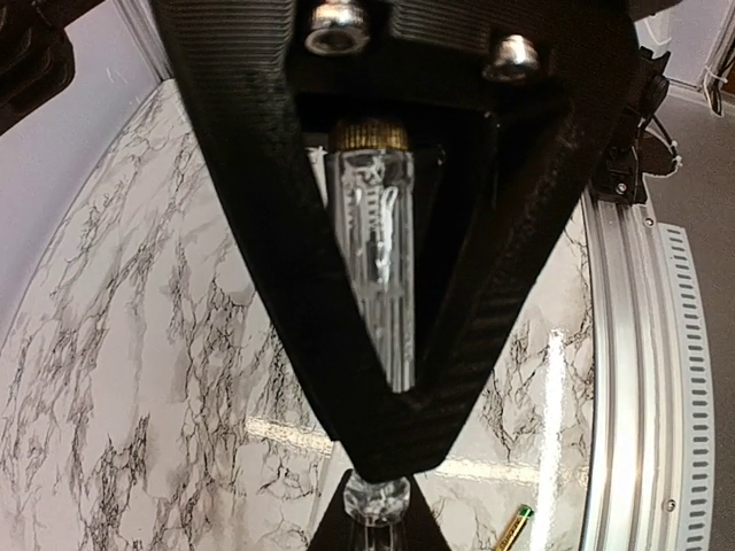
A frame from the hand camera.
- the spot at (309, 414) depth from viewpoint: 29 centimeters.
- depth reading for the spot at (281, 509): 26 centimeters.
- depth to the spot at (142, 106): 58 centimeters.
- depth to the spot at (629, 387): 27 centimeters.
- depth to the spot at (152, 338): 35 centimeters.
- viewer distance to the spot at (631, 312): 30 centimeters.
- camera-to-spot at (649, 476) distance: 23 centimeters.
